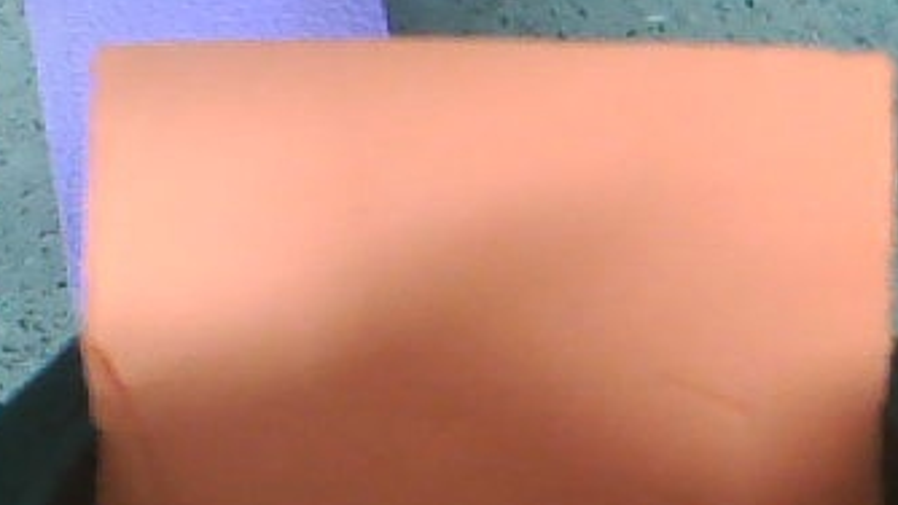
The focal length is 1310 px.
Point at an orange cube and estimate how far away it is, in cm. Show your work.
Position in the image: (490, 347)
Endpoints: (94, 419), (879, 424)
Size in the image = √((879 − 94)² + (424 − 419)²) = 785 px
True size ≈ 5.8 cm
Distance from the camera = focal length × true size ÷ size in the image = 1310 × 5.8 ÷ 785 = 9.7 cm
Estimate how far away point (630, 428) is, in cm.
9.8
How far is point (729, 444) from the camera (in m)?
0.098
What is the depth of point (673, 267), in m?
0.099
